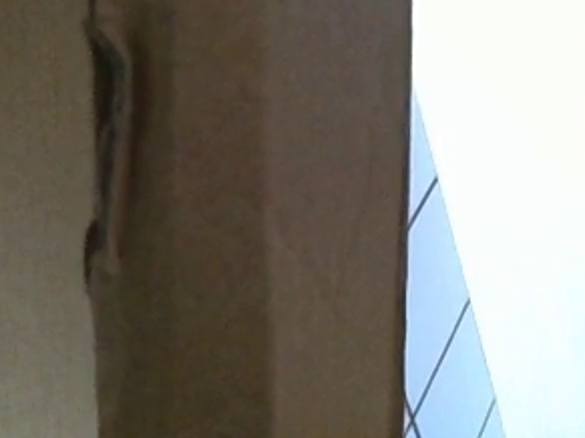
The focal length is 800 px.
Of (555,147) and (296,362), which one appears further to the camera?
(555,147)

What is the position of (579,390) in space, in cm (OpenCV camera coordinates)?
(18.3, 11.0, 53.9)

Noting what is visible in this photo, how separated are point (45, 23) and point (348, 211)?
81mm

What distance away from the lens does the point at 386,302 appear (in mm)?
77

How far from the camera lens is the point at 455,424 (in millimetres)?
524

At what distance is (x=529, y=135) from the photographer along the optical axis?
1.384 ft

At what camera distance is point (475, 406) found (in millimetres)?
552

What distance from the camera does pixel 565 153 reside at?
1.379 feet

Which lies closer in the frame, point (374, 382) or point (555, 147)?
point (374, 382)

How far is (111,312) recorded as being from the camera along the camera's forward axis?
5.9cm

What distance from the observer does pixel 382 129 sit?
74 millimetres

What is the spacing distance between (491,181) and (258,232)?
0.408m

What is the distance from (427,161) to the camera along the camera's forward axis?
1.486 feet

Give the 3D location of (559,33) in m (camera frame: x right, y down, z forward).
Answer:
(0.121, -0.085, 0.376)

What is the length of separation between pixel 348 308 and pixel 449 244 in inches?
16.86

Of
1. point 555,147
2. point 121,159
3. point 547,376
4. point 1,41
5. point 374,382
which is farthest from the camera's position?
point 547,376

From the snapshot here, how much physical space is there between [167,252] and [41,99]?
8.7 centimetres
